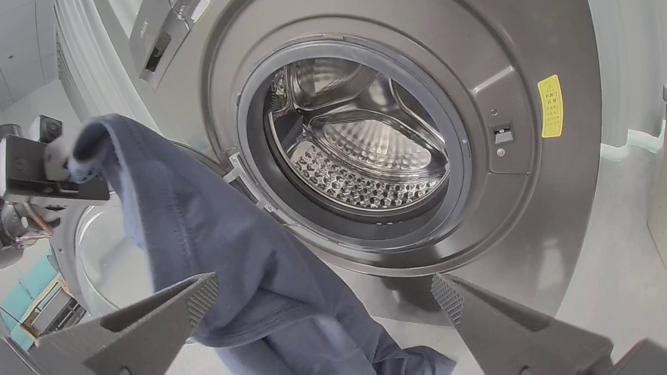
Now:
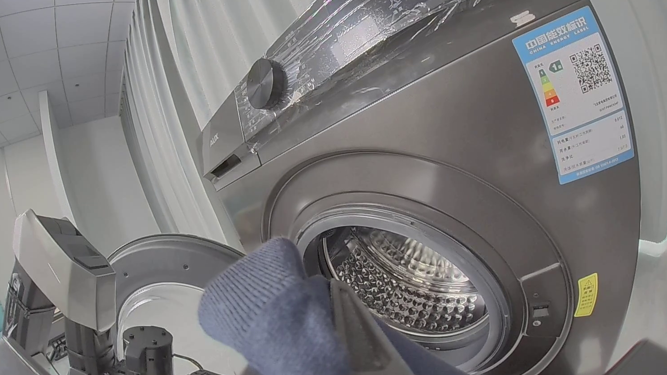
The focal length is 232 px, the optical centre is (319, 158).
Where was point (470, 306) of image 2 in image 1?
[431, 186]
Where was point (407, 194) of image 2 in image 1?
[338, 10]
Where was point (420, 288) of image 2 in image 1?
[378, 177]
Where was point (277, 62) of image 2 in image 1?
out of view
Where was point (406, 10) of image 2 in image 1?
out of view
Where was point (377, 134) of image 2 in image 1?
out of view
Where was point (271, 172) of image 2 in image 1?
[201, 34]
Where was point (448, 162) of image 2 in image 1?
out of view
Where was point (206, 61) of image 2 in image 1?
out of view
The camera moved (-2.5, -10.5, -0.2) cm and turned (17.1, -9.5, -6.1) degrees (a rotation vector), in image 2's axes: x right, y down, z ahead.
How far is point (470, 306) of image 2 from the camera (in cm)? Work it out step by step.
In image 1: (431, 186)
Lens distortion: too large to triangulate
Depth by eye: about 43.1 cm
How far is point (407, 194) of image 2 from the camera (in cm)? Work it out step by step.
In image 1: (338, 10)
Lens distortion: too large to triangulate
Depth by eye: about 21.5 cm
